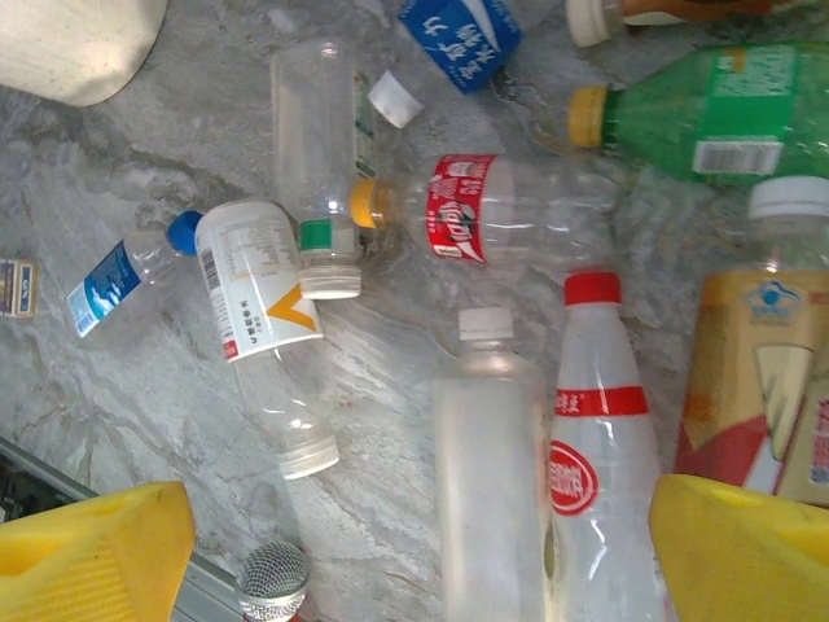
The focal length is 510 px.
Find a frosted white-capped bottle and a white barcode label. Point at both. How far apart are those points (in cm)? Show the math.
Frosted white-capped bottle: pixel (490, 441), depth ≈ 25.9 cm
White barcode label: pixel (718, 156), depth ≈ 22.3 cm
Offset in the image plane ≈ 16.7 cm
Depth offset = 25.9 − 22.3 = 3.6 cm
Total distance = √(offset in the image plane² + depth offset²) = √(16.7² + 3.6²) = 17.1 cm
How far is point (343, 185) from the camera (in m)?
0.316
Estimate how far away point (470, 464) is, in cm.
26.4
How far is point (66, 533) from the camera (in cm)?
7.1
